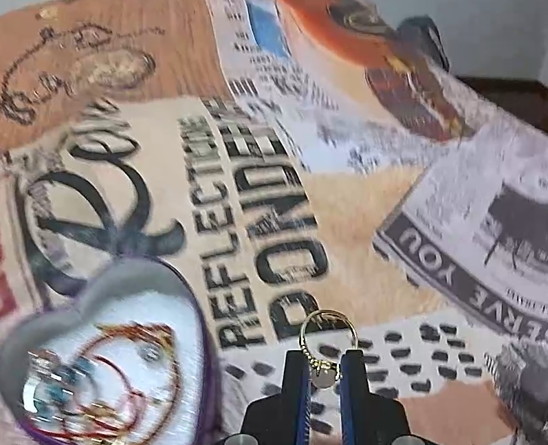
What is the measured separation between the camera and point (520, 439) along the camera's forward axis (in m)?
0.167

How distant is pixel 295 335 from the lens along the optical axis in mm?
208

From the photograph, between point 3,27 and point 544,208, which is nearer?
point 544,208

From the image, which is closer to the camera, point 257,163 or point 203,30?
point 257,163

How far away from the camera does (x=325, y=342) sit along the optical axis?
207mm

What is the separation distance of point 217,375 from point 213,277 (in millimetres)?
59

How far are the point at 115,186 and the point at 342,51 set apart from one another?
0.472 meters

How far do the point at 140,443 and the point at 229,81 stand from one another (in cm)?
46.0

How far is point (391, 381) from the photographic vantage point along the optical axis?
0.196 metres

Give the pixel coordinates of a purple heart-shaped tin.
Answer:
[106, 366]

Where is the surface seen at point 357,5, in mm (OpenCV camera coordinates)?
(144, -411, 711)

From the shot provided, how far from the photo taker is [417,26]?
143.2cm

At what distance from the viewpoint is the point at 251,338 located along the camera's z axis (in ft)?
0.675

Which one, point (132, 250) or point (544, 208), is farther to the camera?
point (544, 208)

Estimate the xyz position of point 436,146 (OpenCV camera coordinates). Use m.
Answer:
(0.142, -0.070, 0.351)

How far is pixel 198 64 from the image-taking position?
54.6cm

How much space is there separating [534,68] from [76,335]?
2.365 metres

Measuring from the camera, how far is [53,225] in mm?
236

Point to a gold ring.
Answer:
[326,331]
